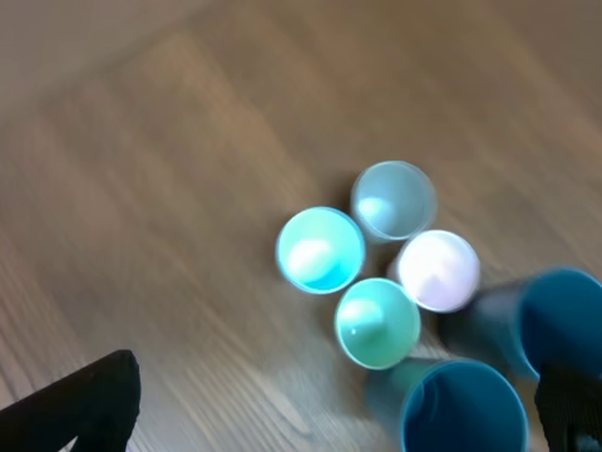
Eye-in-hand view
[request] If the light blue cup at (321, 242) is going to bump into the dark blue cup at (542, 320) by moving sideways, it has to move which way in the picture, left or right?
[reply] right
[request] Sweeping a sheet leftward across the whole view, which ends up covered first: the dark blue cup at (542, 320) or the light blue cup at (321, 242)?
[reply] the dark blue cup
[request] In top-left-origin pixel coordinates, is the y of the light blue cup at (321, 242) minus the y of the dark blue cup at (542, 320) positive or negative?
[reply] negative
